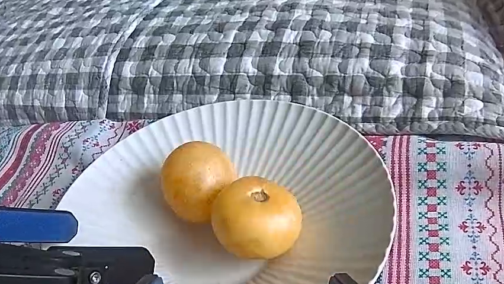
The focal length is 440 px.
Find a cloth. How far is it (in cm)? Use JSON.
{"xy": [385, 30], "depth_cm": 33.9}
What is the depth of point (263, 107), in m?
0.317
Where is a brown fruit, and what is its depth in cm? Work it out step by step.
Pixel: (257, 217)
Edges: (211, 216), (301, 219)
Size in the image = √((301 - 211)² + (219 - 216)²) = 90 px
Actual size ≈ 5.1 cm
Depth = focal length × actual size / size in the image = 440 × 5.1 / 90 = 24.9 cm
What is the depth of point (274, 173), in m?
0.294
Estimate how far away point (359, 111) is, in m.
0.312
